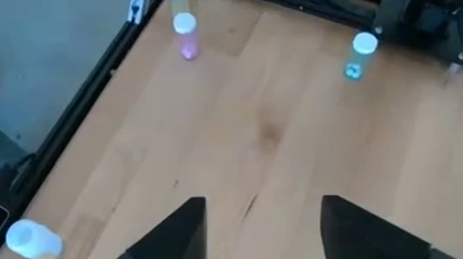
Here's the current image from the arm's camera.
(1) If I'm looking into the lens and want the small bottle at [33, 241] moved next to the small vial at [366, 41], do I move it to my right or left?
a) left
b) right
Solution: a) left
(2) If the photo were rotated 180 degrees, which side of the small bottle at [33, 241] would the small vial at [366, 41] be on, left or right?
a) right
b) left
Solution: b) left
